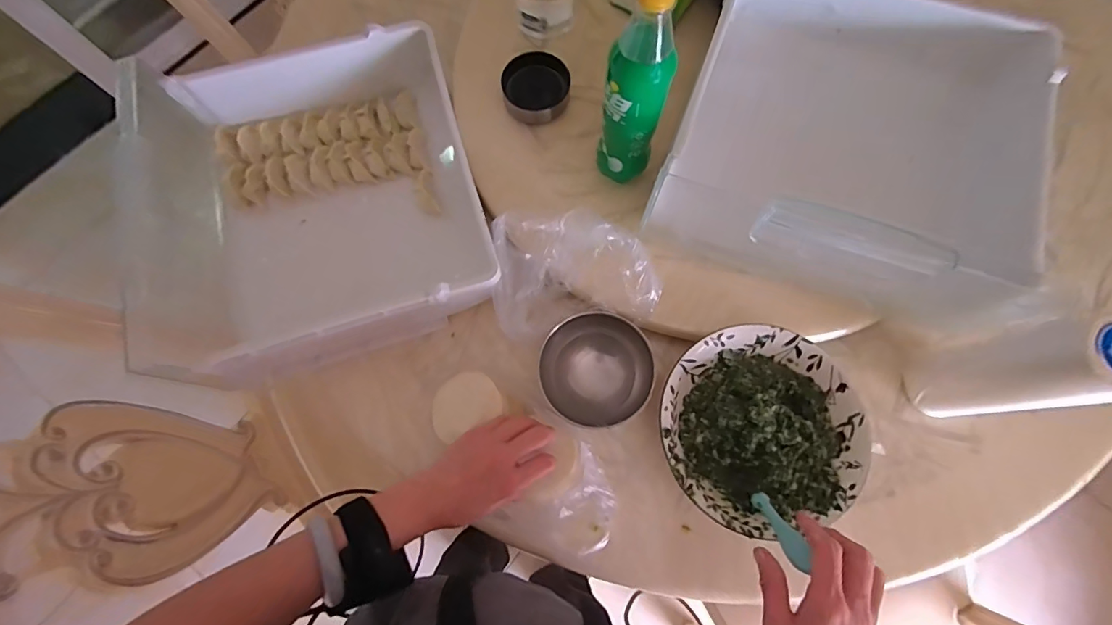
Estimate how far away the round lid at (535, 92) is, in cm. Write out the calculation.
Edges: (535, 51), (535, 125)
Physical span ≈ 9.2 cm
Span in pixels = 125 - 51 = 74 px
Focal length ≈ 470 px
Distance = focal length × physical span / span in pixels = 470 × 9.2 / 74 = 58.4 cm
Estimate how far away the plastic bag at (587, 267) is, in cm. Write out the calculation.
Edges: (494, 289), (661, 289)
Physical span ≈ 18.4 cm
Span in pixels = 661 - 494 = 167 px
Distance = focal length × physical span / span in pixels = 470 × 18.4 / 167 = 51.8 cm
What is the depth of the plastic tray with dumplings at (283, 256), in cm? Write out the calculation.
Edges: (117, 222), (486, 222)
Physical span ≈ 44.2 cm
Span in pixels = 486 - 117 = 369 px
Distance = focal length × physical span / span in pixels = 470 × 44.2 / 369 = 56.3 cm
